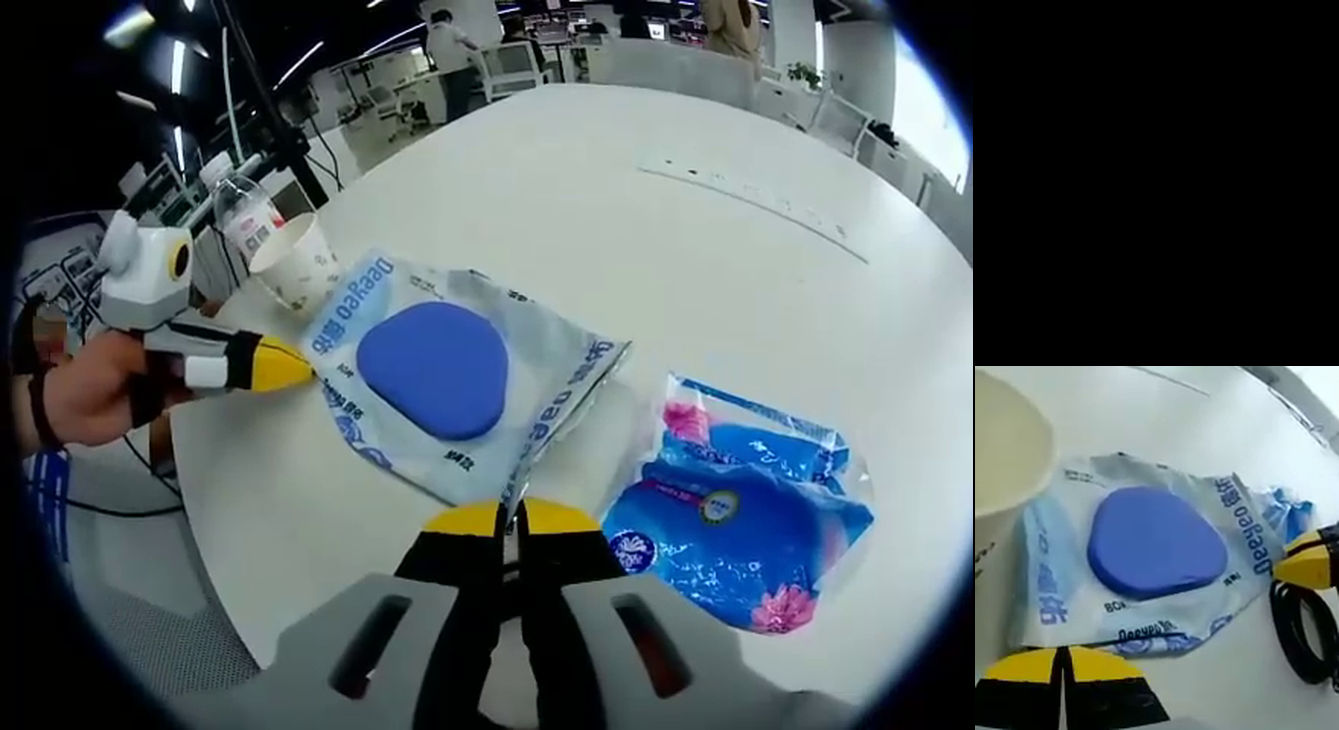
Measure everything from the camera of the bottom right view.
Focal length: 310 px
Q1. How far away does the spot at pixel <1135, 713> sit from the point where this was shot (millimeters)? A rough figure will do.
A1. 72mm

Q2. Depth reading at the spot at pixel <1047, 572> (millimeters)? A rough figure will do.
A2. 133mm

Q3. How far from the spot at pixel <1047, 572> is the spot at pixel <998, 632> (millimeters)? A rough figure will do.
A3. 36mm

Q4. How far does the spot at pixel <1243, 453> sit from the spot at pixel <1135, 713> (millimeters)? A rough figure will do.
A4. 413mm

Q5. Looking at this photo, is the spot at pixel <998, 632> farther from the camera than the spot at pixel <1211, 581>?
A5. nope

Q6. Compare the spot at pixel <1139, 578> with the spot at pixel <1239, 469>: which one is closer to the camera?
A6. the spot at pixel <1139, 578>

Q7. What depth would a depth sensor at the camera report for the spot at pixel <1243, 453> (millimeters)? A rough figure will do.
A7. 422mm

